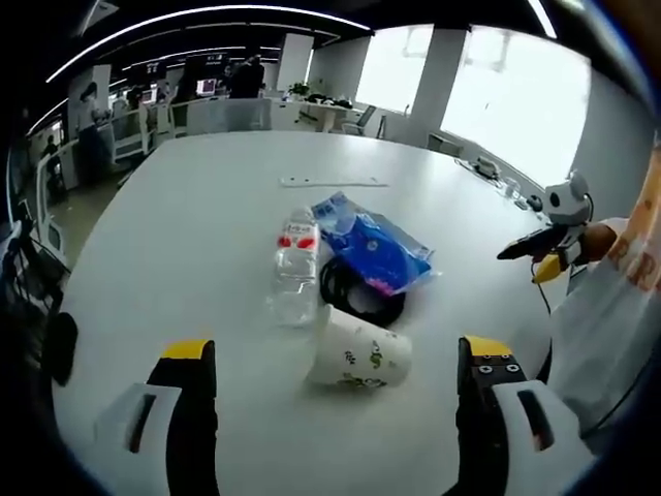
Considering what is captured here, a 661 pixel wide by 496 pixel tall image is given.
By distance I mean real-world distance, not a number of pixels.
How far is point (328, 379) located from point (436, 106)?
3236 mm

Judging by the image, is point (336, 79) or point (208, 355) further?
point (336, 79)

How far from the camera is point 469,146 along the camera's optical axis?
6.756ft

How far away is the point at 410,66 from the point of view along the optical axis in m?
2.466

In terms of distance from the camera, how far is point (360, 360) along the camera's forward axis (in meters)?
0.146

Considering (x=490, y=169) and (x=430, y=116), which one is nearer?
(x=490, y=169)

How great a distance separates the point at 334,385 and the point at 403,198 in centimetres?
46.3

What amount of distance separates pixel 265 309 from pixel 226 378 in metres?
0.090

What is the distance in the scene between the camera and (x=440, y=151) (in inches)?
79.08

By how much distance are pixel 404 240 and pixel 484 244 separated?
10.22 inches

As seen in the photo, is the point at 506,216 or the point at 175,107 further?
the point at 175,107

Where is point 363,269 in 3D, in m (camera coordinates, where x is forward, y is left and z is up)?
(0.249, -0.030, -0.027)

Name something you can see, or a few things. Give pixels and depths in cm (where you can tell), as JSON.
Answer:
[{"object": "counter", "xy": [196, 226], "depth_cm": 30.1}, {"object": "white paper cup", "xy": [357, 353], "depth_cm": 14.6}, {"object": "water bottle", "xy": [294, 267]}, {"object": "blue plastic packet", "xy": [372, 248], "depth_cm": 27.8}]

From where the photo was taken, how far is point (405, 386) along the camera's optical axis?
0.181m

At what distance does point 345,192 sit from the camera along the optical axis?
48.0 centimetres

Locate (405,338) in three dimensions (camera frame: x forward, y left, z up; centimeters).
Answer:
(17.5, -6.1, -8.2)

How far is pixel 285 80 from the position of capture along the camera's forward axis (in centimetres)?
418.4

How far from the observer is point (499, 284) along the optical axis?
338 mm
